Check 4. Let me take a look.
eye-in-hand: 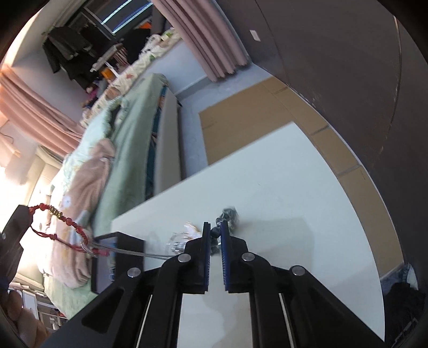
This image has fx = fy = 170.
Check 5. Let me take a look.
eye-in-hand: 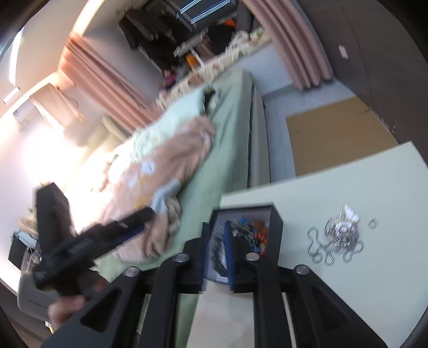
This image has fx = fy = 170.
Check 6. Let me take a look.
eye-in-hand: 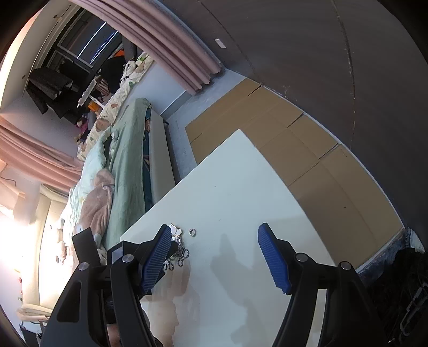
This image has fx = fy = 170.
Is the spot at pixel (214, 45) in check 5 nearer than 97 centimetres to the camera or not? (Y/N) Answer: N.
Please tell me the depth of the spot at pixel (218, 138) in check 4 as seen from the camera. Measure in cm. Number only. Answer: 99.6
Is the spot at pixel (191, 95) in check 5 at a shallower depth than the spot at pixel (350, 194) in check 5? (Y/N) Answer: N.
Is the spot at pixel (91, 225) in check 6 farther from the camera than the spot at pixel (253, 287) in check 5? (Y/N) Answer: Y.
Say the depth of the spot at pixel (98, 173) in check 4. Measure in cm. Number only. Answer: 50.6
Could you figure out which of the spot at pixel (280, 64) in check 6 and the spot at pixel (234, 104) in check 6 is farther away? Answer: spot at pixel (234, 104) in check 6
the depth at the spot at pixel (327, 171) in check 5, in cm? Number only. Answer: 24.2
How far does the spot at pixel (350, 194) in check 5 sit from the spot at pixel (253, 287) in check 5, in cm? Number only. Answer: 23.5
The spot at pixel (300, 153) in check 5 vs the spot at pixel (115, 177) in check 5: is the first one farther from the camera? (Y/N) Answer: N.
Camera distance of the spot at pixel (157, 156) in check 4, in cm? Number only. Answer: 72.9
